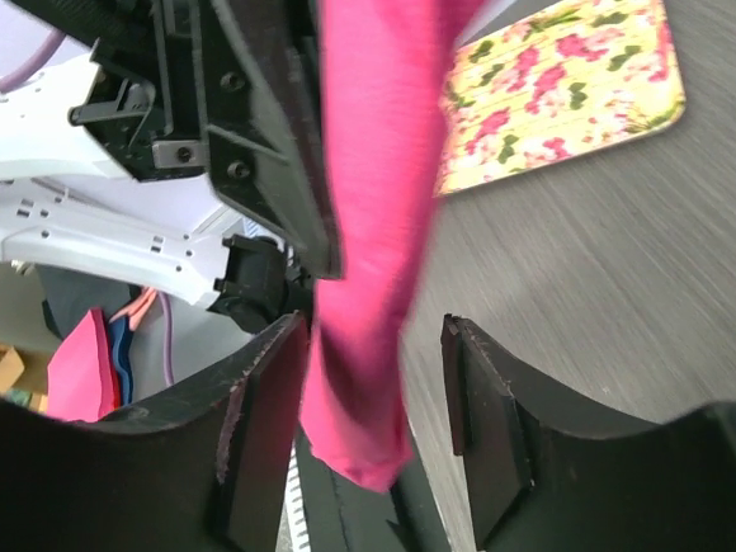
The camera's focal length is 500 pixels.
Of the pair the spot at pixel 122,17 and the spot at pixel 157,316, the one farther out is the spot at pixel 157,316.
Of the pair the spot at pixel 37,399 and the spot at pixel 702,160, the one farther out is the spot at pixel 37,399.
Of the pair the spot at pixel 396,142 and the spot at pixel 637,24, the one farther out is the spot at pixel 637,24.
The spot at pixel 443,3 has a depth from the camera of 7.2 centimetres.
